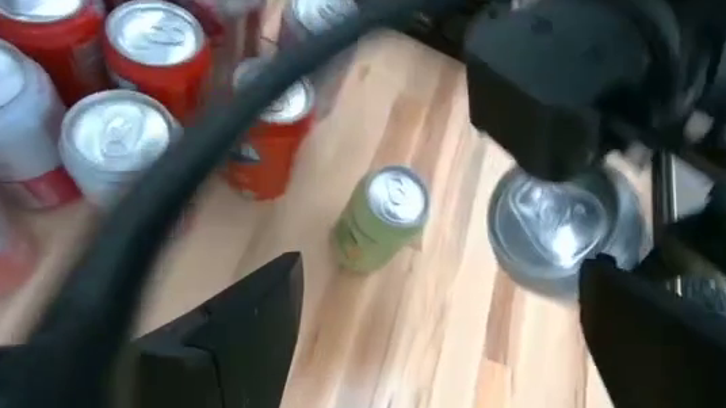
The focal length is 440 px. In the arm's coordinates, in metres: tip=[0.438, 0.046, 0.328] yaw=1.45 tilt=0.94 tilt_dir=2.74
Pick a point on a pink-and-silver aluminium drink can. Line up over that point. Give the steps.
Pink-and-silver aluminium drink can: at (14, 103)
Going straight down, the gripper lands at: (285, 400)
Offset right in the picture ≈ -0.188 m
Offset up in the picture ≈ 0.127 m
Picture right, in the arm's axes = (cos(yaw), sin(yaw)) = (cos(1.45), sin(1.45)) = (0.121, 0.993)
Picture up, in the arm's axes = (-sin(yaw), cos(yaw)) = (-0.993, 0.121)
Move = offset right * picture right + offset up * picture up = -0.188 * (0.121, 0.993) + 0.127 * (-0.993, 0.121) = (-0.149, -0.171) m
New position = tip + move = (0.438, 0.046) + (-0.149, -0.171) = (0.289, -0.125) m
Distance to move = sqrt((-0.149)^2 + (-0.171)^2) = 0.227 m
Lined up before moving (within 0.02 m)? 0.227 >= 0.02, so no
